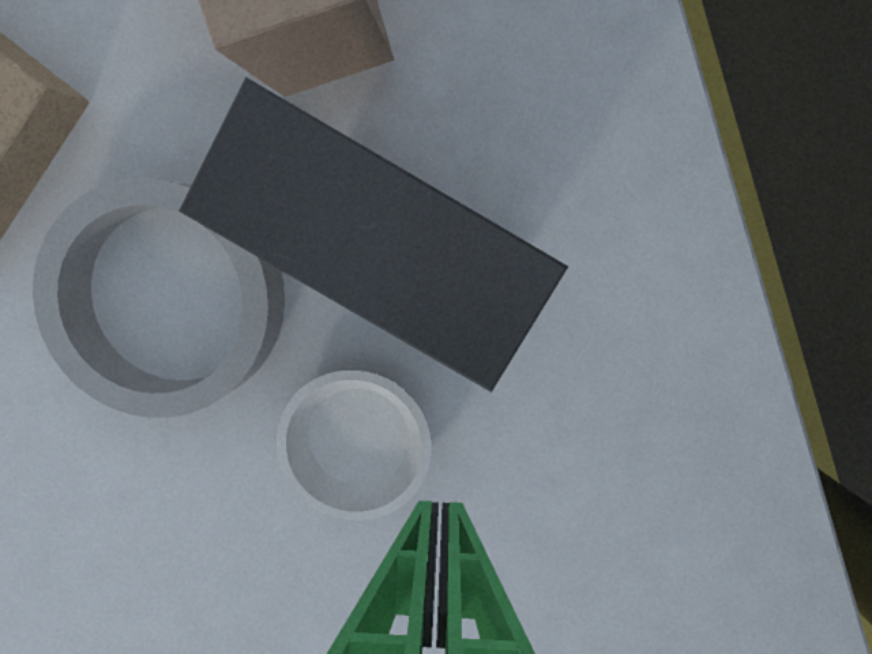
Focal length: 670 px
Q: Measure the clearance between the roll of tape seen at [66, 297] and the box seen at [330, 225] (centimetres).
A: 2.0
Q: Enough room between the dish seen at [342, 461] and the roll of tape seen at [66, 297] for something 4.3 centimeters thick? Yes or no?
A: no
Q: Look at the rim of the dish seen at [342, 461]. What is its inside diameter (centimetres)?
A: 5.7
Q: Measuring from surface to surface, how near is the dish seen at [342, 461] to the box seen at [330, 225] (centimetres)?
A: 3.9
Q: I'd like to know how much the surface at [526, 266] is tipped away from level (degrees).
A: 0
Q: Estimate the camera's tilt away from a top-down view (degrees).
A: 9
